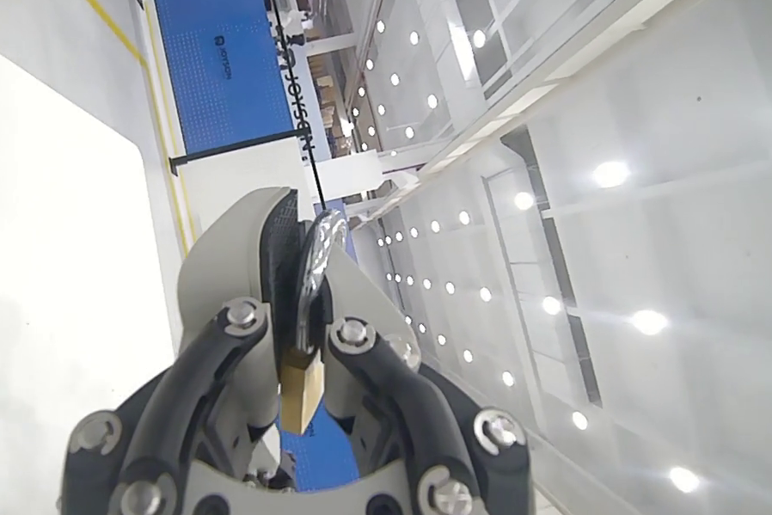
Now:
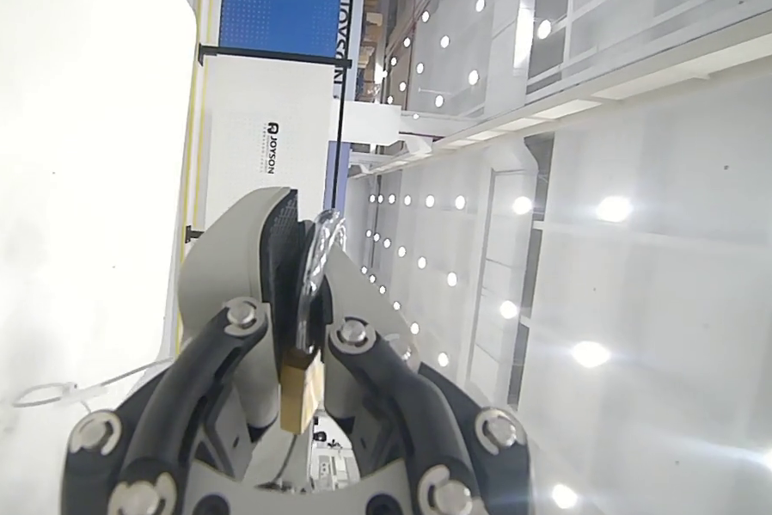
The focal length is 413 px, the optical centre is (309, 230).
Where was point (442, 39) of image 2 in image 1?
[391, 78]
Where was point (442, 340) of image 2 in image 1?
[499, 358]
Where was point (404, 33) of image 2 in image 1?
[356, 85]
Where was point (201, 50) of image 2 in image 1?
[172, 163]
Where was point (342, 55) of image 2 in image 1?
[304, 123]
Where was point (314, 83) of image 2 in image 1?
[286, 157]
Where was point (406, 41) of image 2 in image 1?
[360, 91]
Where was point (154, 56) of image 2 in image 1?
[103, 194]
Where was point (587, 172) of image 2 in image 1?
[571, 149]
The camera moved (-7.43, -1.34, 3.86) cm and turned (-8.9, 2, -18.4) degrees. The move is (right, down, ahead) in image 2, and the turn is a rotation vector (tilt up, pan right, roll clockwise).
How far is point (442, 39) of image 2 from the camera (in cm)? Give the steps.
Match in image 1: (391, 78)
Lens distortion: small
With the camera's turn undone = (391, 78) rotated by (8.9, -2, 18.4) degrees = (438, 38)
Shift in x = 438 - 442 = -4 px, too small to triangulate
Depth by eye ≈ 737.1 cm
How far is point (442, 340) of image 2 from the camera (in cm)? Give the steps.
Match in image 1: (499, 358)
Lens distortion: small
With the camera's turn undone = (499, 358) rotated by (8.9, -2, 18.4) degrees = (437, 338)
Shift in x = 437 - 442 = -5 px, too small to triangulate
Depth by eye ≈ 809.6 cm
